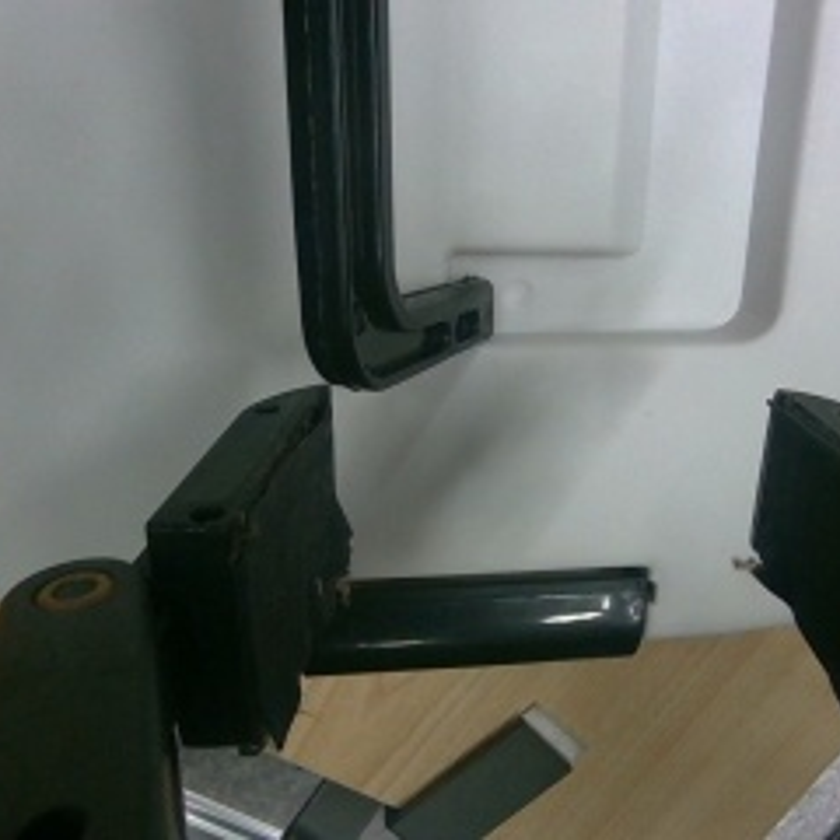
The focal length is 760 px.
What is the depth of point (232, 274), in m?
0.123
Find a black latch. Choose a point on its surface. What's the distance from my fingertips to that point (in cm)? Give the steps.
Where the fingertips would meet: pixel (544, 471), depth ~ 11.4 cm
Black latch: pixel (491, 621), depth ~ 14.3 cm
Forward = object depth - fingertip depth = 14.3 - 11.4 = 2.9 cm
Right of the fingertips ~ -0.7 cm
Down from the fingertips ~ 3.0 cm
Straight-line distance = sqrt(forward**2 + right**2 + down**2) = sqrt(2.9**2 + (-0.7)**2 + 3.0**2) = 4.2 cm
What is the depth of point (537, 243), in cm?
12.8
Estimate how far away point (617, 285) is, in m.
0.133
